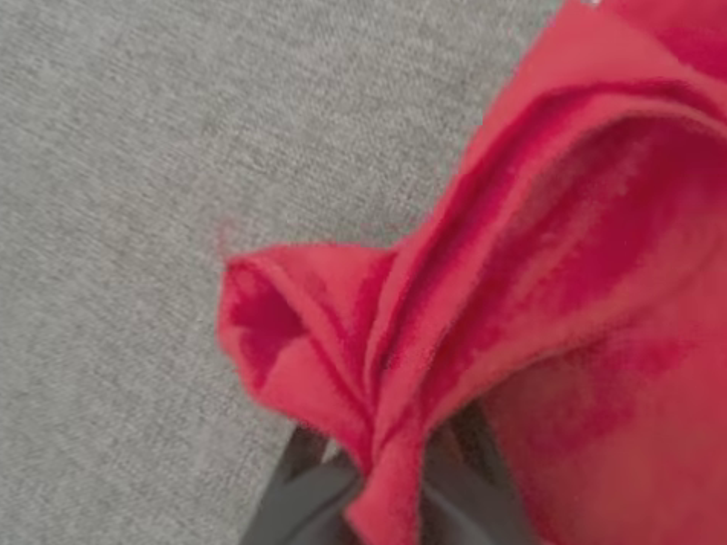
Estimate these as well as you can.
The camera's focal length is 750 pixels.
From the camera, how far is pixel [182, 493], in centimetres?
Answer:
15 cm
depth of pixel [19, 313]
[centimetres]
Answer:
16 cm
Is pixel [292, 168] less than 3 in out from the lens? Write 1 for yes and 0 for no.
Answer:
0
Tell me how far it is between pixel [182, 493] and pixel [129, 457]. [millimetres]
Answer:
14 mm
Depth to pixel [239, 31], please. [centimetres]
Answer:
15 cm
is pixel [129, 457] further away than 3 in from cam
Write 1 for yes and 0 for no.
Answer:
1
